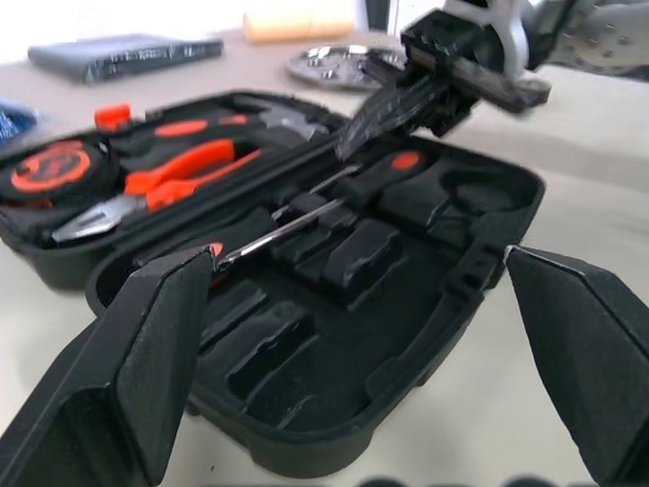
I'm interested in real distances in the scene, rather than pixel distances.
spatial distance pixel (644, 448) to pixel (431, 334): 4 inches.
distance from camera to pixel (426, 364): 6 inches.
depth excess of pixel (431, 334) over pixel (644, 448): 4 inches.
